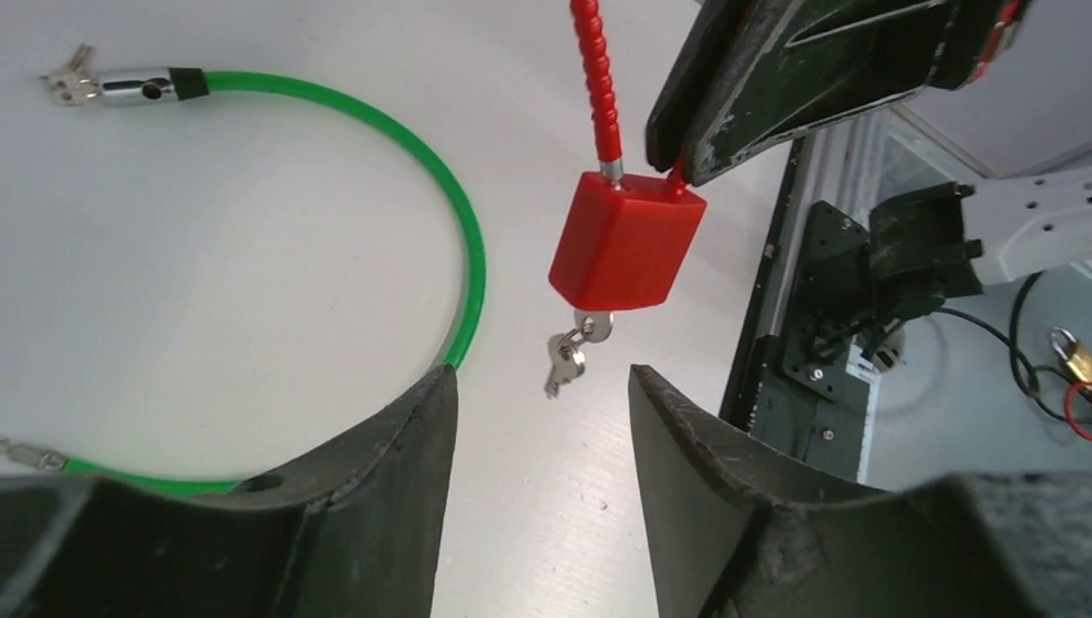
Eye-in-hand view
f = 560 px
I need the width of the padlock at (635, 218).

about 1.2 inches

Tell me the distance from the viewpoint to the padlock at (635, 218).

about 5.0 inches

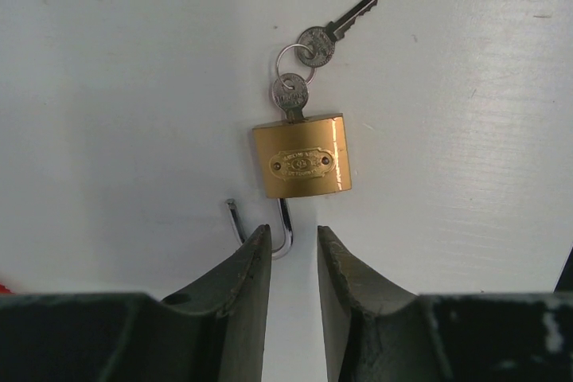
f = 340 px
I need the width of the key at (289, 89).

about 0.6 inches

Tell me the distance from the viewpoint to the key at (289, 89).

about 5.4 inches

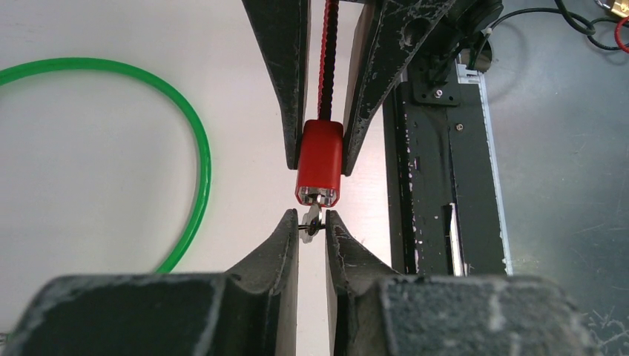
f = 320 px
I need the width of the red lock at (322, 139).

about 0.7 inches

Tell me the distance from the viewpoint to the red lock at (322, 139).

about 5.2 inches

